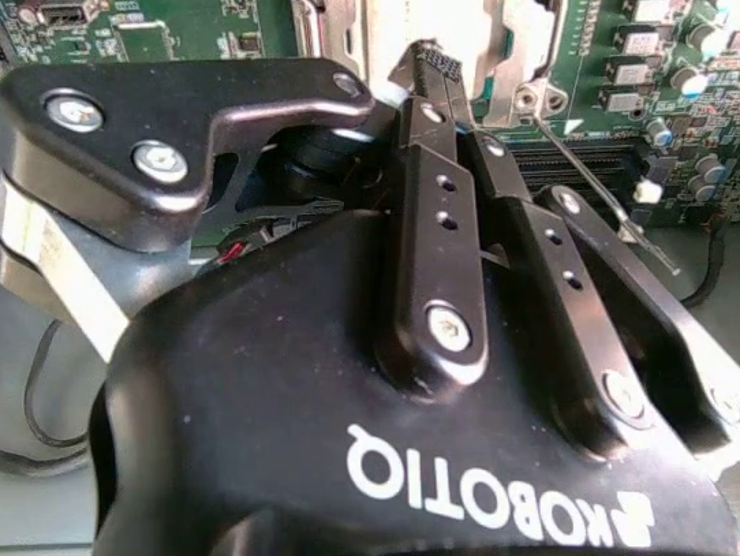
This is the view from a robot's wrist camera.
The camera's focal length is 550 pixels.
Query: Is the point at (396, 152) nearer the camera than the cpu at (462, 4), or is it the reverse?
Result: point at (396, 152)
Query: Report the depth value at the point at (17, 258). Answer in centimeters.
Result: 7.9
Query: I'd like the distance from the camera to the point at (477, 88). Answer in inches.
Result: 7.1
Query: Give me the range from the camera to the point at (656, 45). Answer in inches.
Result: 7.0
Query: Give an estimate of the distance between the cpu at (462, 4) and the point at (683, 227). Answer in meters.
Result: 0.149
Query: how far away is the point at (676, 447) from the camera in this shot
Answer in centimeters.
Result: 7.4
